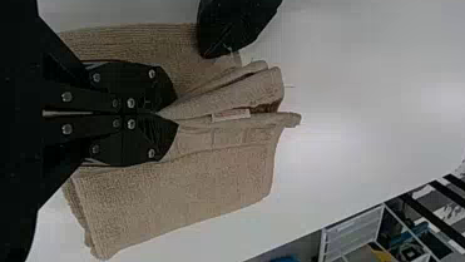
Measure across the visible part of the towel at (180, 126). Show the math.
Actual span ≈ 21.3 cm
Edge pixels: (179, 25), (182, 225)
Span in the image = √((182 − 179)² + (225 − 25)²) = 200 px
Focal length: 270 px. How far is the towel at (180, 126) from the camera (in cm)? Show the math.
Depth = focal length × actual span / span in the image = 270 × 21.3 / 200 = 28.8 cm
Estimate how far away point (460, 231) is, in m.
3.242
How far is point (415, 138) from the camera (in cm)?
48.3
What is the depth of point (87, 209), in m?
0.240
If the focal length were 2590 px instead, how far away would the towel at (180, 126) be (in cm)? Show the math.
Depth = focal length × actual span / span in the image = 2590 × 21.3 / 200 = 275.8 cm
